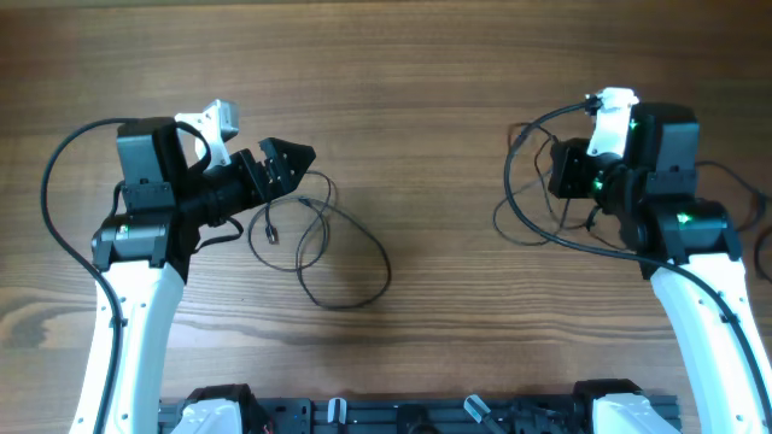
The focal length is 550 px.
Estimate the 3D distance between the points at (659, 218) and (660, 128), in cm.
8.7
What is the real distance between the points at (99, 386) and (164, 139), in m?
0.242
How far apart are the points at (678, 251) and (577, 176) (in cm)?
19.0
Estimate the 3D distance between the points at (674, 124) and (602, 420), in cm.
35.6
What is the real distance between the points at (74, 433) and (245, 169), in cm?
31.3
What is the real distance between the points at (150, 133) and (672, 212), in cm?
49.2
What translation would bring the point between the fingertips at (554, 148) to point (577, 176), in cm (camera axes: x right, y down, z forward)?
-0.1, 4.4, -9.2
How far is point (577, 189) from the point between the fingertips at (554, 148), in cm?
10.3
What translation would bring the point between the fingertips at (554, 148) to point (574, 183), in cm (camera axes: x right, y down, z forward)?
-0.3, 5.2, -8.9
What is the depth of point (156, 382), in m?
0.465
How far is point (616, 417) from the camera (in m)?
0.623
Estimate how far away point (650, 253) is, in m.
0.506
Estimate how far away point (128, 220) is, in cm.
51.7
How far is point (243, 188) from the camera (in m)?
0.639
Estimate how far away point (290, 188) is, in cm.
63.1
